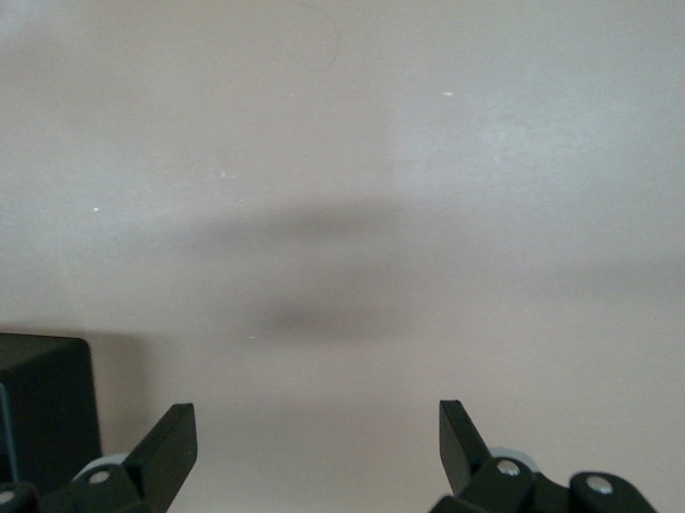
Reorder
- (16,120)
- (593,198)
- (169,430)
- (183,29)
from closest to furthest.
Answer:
(169,430), (593,198), (183,29), (16,120)

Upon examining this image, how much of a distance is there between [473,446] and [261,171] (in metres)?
0.308

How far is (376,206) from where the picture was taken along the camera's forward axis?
360mm

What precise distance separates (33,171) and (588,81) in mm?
512

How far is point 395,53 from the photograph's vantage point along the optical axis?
13.23 inches

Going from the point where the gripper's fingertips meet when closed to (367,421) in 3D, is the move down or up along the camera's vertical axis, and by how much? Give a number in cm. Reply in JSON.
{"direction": "down", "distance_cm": 9.7}

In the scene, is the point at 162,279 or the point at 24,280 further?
the point at 24,280

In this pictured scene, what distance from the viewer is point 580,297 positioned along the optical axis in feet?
1.129

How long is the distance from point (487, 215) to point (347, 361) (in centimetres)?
18.3

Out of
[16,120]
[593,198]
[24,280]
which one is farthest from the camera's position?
[24,280]

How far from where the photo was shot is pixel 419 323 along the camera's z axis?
37.1 centimetres

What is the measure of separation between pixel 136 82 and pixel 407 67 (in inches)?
9.70

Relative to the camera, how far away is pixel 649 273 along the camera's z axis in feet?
1.088

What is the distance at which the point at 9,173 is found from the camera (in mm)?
418

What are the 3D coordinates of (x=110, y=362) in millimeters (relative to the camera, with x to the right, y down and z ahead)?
(-249, 111, 436)

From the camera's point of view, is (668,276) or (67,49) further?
(67,49)

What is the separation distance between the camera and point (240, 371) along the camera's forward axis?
0.410 m

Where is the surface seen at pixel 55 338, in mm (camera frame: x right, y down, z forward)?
(-306, 85, 433)

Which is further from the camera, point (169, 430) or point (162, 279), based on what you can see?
point (162, 279)

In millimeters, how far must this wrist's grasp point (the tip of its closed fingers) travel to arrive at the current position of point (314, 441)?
276

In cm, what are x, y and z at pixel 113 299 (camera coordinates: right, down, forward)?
(-23.7, 4.3, 42.2)

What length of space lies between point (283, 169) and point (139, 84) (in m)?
0.157

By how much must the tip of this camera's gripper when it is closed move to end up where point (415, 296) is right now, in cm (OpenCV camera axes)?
(7.3, -2.6, 20.4)

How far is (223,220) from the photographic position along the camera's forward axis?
386mm

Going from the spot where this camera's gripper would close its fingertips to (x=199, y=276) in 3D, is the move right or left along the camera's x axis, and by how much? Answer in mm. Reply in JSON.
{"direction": "left", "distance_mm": 130}

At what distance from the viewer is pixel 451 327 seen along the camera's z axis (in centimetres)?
36.7

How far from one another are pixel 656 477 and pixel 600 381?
100mm
